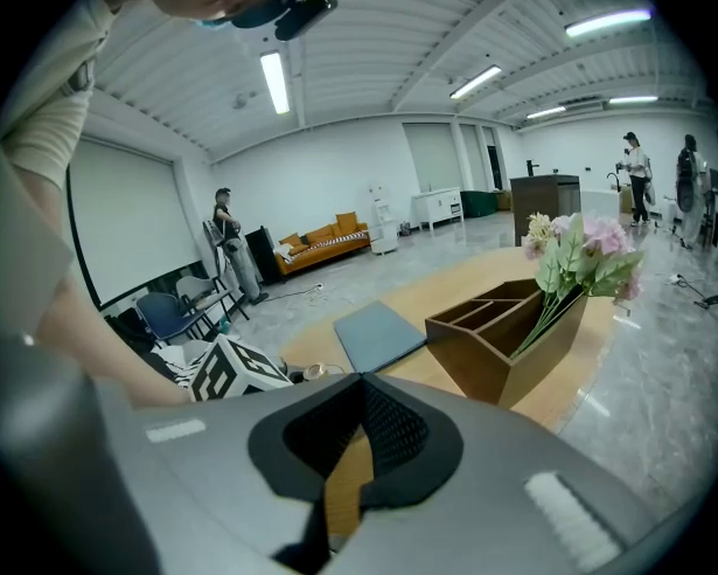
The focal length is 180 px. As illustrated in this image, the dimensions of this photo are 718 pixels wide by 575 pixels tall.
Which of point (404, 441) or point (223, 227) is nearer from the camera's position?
point (404, 441)

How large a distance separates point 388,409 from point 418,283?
516 millimetres

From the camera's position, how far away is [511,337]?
0.16m

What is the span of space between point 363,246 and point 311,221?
3.604 feet

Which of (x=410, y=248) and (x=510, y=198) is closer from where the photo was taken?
(x=410, y=248)

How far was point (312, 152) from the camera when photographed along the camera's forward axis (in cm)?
272.9

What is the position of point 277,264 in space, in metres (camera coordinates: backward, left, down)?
(-2.826, 1.387, -0.386)

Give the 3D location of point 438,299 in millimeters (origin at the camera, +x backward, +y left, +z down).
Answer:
(-437, -208, 32)

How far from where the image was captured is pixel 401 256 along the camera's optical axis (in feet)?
7.72

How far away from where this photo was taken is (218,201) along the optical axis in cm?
197.7

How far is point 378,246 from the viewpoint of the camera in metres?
2.73

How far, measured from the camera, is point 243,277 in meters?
2.31

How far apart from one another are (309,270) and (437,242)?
2160mm

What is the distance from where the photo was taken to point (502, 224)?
2.40 m

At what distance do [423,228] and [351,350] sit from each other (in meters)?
3.78

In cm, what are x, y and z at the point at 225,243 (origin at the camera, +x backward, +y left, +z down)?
(-212.6, 189.0, -62.1)

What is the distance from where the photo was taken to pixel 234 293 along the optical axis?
246.3 centimetres

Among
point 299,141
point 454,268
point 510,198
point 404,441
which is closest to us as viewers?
point 404,441

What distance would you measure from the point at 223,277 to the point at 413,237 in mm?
3253

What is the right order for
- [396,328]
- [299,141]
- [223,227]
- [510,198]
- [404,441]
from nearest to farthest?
[404,441] → [396,328] → [223,227] → [299,141] → [510,198]

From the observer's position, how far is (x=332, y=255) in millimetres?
2994

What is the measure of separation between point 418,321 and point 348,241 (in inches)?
108.00

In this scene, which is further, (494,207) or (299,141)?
(494,207)
